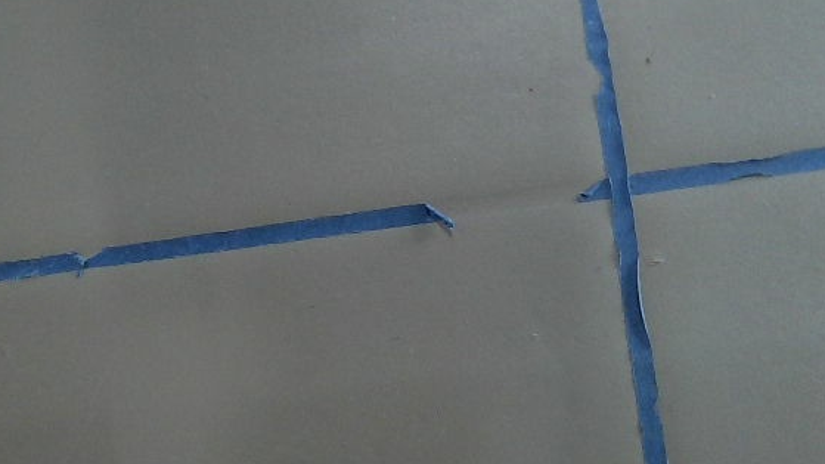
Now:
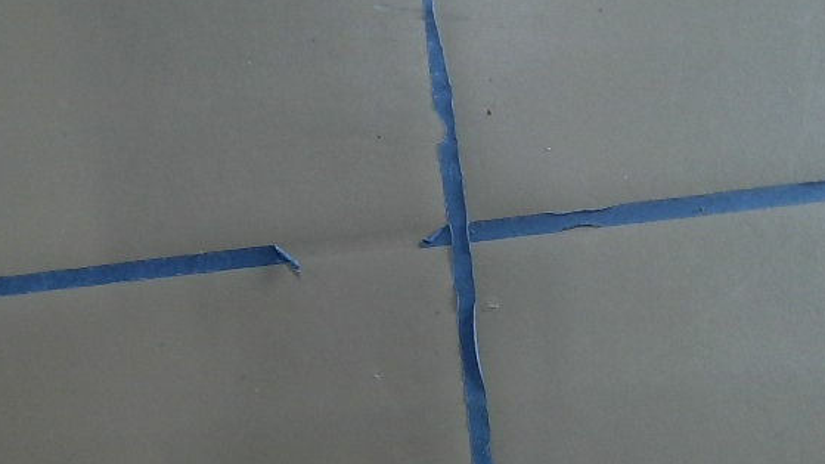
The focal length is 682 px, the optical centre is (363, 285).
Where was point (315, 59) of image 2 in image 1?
[461, 12]
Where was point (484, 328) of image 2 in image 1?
[649, 284]
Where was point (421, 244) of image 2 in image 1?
[579, 198]
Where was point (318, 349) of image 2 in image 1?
[473, 308]
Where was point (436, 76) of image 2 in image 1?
[590, 24]
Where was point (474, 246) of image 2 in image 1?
[636, 199]
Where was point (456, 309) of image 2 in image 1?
[618, 265]
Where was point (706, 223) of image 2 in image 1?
out of view
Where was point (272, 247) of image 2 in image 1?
[423, 205]
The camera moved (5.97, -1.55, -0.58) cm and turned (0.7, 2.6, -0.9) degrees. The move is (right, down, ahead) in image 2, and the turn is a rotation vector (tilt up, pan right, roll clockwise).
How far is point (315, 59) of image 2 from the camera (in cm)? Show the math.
Match in image 1: (461, 12)
Lens distortion: small
Corrected for the turn = (461, 12) rotated by (-0.7, -2.6, 0.9) degrees = (433, 24)
Shift in x = 433 - 315 = 118 px
Pixels from centre = 433 - 363 = 70 px
Depth = (focal length * move right - pixels from centre * move ahead) / shift = (682 * 5.97 - 70 * (-0.58)) / 118 = (4071.54 - (-40.6)) / 118 = 4112.14 / 118 = 34.8 cm
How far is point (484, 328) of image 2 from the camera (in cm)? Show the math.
Match in image 1: (649, 284)
Lens distortion: small
Corrected for the turn = (649, 284) rotated by (-0.7, -2.6, 0.9) degrees = (613, 296)
Shift in x = 613 - 484 = 129 px
Pixels from centre = 613 - 363 = 250 px
Depth = (focal length * move right - pixels from centre * move ahead) / shift = (682 * 5.97 - 250 * (-0.58)) / 129 = (4071.54 - (-145)) / 129 = 4216.54 / 129 = 32.7 cm
